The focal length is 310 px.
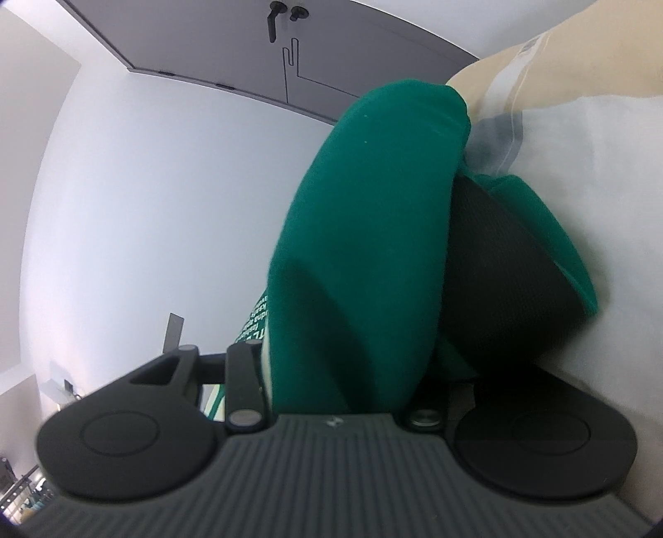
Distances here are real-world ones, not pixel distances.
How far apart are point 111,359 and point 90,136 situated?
1.39 m

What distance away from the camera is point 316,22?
2.410 feet

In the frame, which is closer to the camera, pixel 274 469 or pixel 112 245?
pixel 274 469

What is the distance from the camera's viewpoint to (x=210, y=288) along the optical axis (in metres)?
1.56

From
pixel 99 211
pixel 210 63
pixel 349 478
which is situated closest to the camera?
pixel 349 478

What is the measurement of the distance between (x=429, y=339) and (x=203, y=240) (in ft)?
5.33

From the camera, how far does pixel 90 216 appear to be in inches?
54.56

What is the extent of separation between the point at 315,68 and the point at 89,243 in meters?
1.57

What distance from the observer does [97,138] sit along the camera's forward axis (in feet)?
4.37

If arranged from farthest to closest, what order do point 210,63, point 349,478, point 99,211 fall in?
1. point 99,211
2. point 210,63
3. point 349,478

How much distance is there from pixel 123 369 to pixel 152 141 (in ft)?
4.56

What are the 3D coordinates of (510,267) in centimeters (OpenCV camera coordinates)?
(4.2, 0.2, 6.6)

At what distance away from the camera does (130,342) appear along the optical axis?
151.0 centimetres

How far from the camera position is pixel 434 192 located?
0.239 ft

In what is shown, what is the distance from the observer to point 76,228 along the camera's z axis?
137.1cm

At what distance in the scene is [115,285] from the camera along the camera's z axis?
4.801 feet

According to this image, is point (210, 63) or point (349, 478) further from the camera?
point (210, 63)

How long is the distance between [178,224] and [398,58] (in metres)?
1.32

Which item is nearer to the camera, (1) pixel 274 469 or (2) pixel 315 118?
(1) pixel 274 469

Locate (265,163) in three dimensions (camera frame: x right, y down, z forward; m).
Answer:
(-0.362, -0.491, 1.531)

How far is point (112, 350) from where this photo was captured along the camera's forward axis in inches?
58.73

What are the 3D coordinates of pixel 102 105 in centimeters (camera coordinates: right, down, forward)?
(-141.1, -92.3, 130.4)

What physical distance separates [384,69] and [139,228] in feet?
4.76
